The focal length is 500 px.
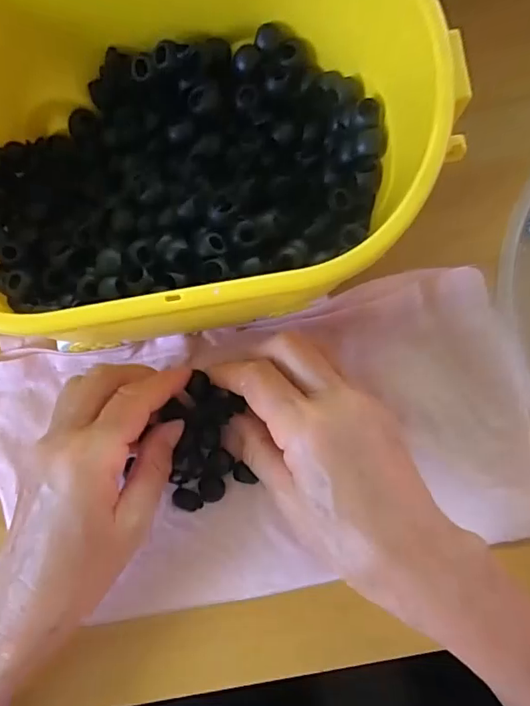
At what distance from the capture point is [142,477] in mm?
230

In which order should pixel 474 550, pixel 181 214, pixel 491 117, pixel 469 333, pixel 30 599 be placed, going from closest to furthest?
1. pixel 30 599
2. pixel 474 550
3. pixel 181 214
4. pixel 469 333
5. pixel 491 117

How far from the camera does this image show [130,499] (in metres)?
0.222

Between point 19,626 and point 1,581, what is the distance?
0.022 m

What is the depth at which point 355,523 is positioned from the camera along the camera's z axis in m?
0.208

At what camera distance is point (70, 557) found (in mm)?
194

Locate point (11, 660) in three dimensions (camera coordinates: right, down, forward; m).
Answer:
(-0.108, 0.132, 0.187)

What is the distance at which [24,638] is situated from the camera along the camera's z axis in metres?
0.188

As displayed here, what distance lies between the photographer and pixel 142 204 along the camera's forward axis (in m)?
0.256

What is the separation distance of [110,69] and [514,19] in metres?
0.376

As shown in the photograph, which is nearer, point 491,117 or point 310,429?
point 310,429

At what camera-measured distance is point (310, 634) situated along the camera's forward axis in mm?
274

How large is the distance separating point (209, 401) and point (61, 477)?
98 millimetres

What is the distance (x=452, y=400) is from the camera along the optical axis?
29.0 centimetres

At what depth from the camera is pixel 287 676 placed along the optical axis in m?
0.266

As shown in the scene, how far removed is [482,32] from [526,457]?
0.407 meters

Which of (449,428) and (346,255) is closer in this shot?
(346,255)

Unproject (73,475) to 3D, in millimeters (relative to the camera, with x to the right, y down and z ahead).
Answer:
(-82, 53, 200)

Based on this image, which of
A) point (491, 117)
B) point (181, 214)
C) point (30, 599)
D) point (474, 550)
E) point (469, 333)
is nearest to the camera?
point (30, 599)

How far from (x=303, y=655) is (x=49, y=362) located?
223mm

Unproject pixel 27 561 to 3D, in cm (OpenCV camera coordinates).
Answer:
(-10.3, 9.0, 19.5)

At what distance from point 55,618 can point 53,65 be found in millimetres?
285

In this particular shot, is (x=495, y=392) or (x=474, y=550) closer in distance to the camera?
(x=474, y=550)
